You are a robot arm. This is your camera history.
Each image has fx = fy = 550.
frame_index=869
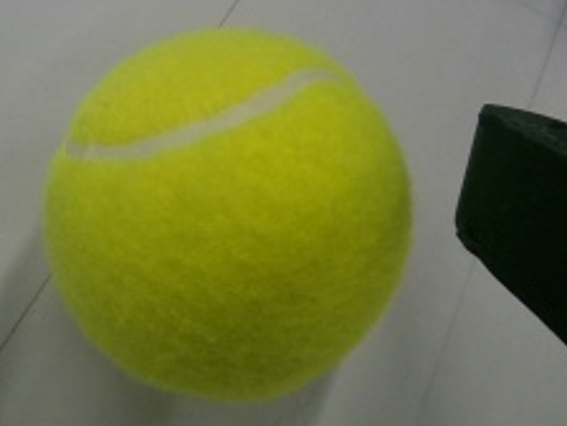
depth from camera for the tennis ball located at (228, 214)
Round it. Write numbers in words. seven centimetres
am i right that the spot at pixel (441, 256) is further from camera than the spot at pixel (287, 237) yes
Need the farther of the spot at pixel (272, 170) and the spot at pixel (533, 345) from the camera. the spot at pixel (533, 345)
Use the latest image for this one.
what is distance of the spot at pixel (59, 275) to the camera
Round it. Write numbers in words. eight centimetres
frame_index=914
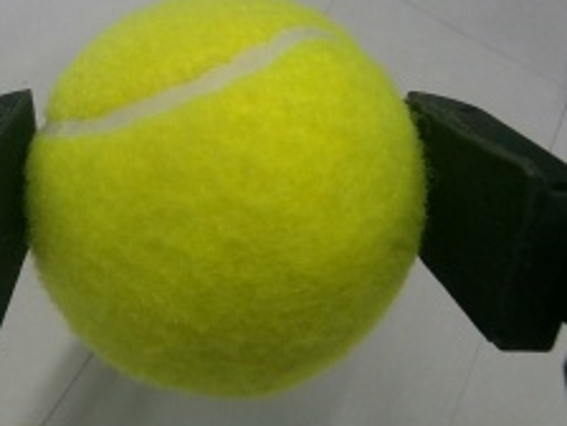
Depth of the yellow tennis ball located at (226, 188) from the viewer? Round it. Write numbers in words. six centimetres
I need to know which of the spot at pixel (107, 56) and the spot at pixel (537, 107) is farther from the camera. the spot at pixel (537, 107)
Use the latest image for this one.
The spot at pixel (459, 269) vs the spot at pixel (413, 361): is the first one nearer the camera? yes
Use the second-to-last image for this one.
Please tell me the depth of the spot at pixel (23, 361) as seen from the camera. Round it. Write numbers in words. eleven centimetres
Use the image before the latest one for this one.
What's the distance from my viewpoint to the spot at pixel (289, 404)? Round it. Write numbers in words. thirteen centimetres
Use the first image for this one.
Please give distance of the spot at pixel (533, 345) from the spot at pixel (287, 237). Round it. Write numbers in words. eleven centimetres
